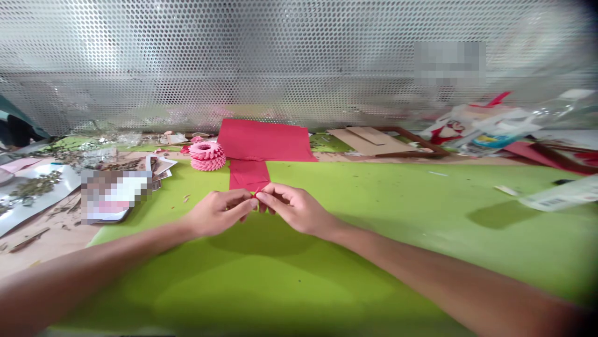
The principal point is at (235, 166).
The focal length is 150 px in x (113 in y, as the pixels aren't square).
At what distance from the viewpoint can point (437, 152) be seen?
48.7cm

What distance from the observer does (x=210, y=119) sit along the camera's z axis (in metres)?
0.79

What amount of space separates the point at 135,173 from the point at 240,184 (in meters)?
0.66

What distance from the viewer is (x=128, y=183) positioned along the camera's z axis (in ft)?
1.11

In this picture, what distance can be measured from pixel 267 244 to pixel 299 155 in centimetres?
35.8

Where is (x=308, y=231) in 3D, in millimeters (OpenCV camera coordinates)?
(101, 119, 205)

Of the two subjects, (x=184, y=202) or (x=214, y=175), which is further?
(x=214, y=175)

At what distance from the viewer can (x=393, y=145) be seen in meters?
0.50

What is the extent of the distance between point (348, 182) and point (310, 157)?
0.15m

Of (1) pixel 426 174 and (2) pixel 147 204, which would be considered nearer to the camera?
(2) pixel 147 204

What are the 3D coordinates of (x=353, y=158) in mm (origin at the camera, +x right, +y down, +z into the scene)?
(388, -32, 484)

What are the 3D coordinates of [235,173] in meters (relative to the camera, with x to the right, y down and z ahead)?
(0.003, 0.028, 0.406)

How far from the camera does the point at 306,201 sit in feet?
0.71

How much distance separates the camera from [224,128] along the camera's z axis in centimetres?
53.6

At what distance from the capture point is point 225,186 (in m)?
0.37

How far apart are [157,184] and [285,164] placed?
35.7 centimetres

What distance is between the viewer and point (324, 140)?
0.58 m

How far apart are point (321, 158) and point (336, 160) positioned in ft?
0.14

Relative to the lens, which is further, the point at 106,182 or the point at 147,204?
the point at 106,182

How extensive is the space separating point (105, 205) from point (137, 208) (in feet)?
0.19

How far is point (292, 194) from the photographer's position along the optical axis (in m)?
0.23
